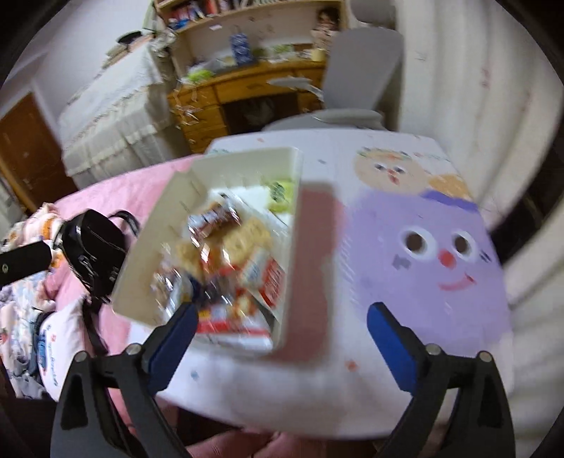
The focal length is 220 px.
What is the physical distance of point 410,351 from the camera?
0.216ft

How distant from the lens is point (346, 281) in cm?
29.4

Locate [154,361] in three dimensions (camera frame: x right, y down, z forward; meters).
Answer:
(-0.050, 0.046, 0.064)

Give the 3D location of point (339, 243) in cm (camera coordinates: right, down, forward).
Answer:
(8.9, 0.1, 33.0)

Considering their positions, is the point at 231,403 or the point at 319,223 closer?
the point at 231,403

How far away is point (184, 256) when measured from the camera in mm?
289

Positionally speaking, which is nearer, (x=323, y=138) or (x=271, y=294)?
(x=271, y=294)

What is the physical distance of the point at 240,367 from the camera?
24.8 cm

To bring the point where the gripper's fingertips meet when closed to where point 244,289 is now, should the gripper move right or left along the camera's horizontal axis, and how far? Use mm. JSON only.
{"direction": "left", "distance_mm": 46}

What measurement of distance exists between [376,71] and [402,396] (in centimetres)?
90.9

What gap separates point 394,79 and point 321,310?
76.5 cm

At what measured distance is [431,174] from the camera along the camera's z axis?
0.39 meters

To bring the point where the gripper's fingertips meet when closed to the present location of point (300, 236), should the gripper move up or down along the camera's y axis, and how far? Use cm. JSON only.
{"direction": "up", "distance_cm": 4.7}

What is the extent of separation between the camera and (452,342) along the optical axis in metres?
0.21

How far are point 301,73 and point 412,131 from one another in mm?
775

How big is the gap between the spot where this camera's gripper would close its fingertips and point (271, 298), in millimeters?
108

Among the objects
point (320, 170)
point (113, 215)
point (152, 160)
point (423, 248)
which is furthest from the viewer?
point (152, 160)

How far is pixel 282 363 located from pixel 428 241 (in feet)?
0.96

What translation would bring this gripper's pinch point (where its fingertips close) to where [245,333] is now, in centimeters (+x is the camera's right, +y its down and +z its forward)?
(-4.0, 5.8, 8.1)

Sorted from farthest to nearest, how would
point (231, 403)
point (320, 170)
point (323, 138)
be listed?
point (323, 138) > point (320, 170) > point (231, 403)

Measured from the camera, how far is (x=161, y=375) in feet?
0.22

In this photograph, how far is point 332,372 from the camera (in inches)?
9.02

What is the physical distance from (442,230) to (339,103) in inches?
31.08

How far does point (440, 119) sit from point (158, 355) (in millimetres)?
722

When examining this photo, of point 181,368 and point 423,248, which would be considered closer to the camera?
point 181,368

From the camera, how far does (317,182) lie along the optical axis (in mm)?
413

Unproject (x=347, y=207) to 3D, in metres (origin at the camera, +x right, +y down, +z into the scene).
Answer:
(0.113, -0.063, 0.368)
